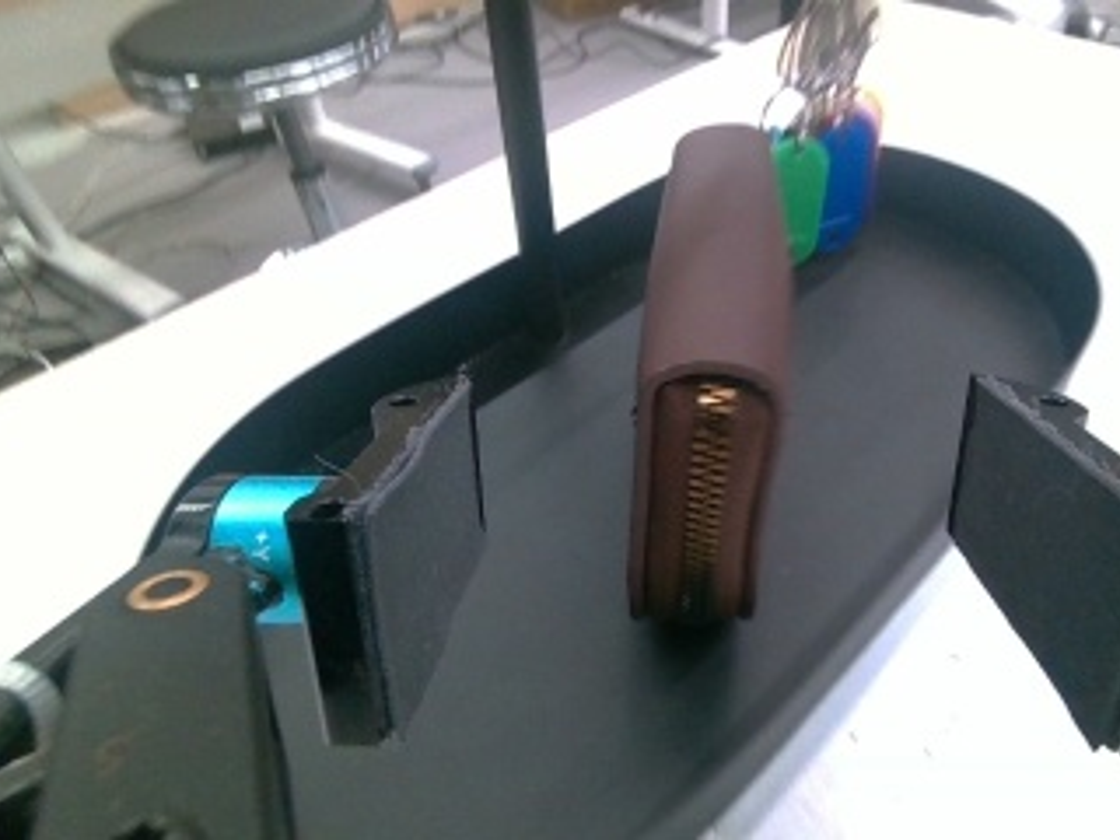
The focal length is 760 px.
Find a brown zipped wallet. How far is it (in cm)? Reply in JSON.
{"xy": [708, 362], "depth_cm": 11.9}
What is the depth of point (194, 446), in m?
0.238
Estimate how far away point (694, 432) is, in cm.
12.7
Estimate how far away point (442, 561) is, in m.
0.094
